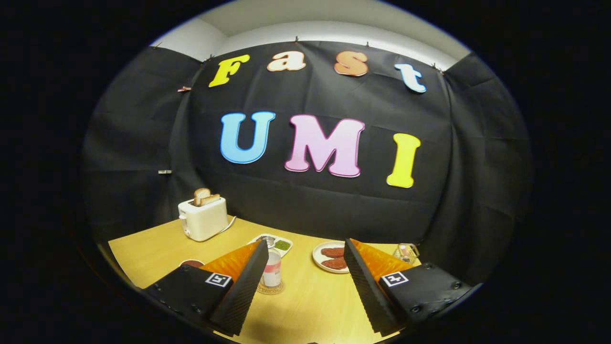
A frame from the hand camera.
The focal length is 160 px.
Find the distance between the coaster at (x=270, y=288) and the camera.
1: 17.0 in 2: 33.5 in 3: 23.8 in 4: 12.1 in
4
the bottle at (x=272, y=268) further from lens than pixel (x=374, y=243)
1: No 2: Yes
1
please estimate depth for pixel (x=429, y=164)
1: 24.3 in 2: 7.7 in 3: 13.7 in
1
At what distance from the camera does pixel (x=405, y=171) appear?
1: 12.5 in 2: 25.2 in
2
distance camera pixel (x=230, y=76)
1: 58.1 in 2: 29.0 in 3: 14.5 in 4: 7.2 in
2
Quick one: depth of pixel (x=390, y=145)?
1: 14.2 in 2: 25.2 in
2
